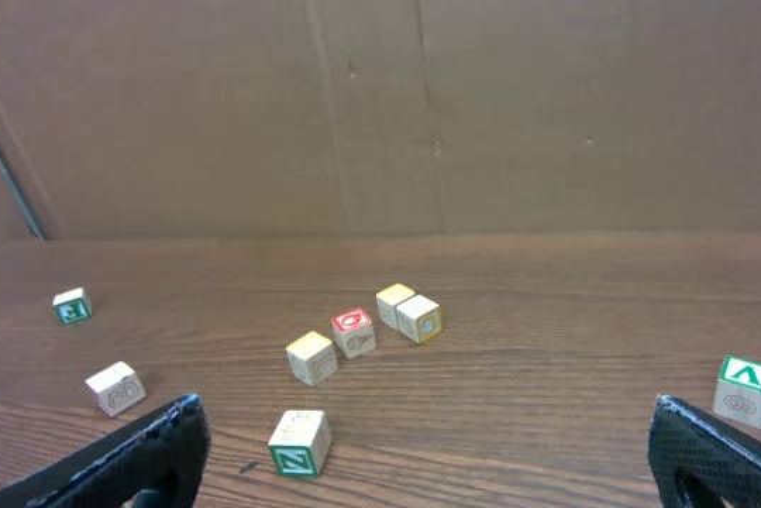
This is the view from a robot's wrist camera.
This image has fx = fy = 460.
| fingertips to the pale block at (353, 325) along approach axis (centimetres) | 28.0 |
| the lettered block at (117, 388) offset from fingertips along pointing direction (centimetres) | 22.9 |
| L/R of the lettered block at (117, 388) w.r.t. gripper | left |
